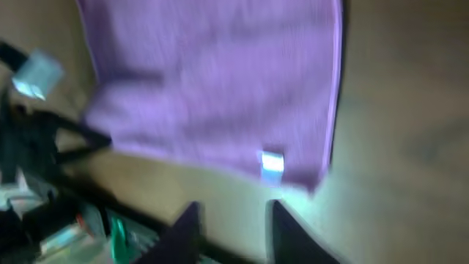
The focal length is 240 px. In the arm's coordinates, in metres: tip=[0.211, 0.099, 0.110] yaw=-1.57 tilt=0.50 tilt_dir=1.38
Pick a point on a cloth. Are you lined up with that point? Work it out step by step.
Cloth: pixel (217, 69)
Where the gripper would land: (304, 129)
Error right in the picture: about -0.084 m
Error up in the picture: about 0.045 m
Picture right, in the arm's axes = (cos(yaw), sin(yaw)) = (cos(-1.57), sin(-1.57)) = (0.001, -1.000)
Picture up, in the arm's axes = (-sin(yaw), cos(yaw)) = (1.000, 0.001)
Move = error right * picture right + error up * picture up = -0.084 * (0.001, -1.000) + 0.045 * (1.000, 0.001) = (0.045, 0.084) m
Goal = tip + move = (0.211, 0.099) + (0.045, 0.084) = (0.256, 0.183) m
Length of the move = sqrt(0.045^2 + 0.084^2) = 0.095 m
Lined up (within 0.02 m)? 0.095 >= 0.02, so no
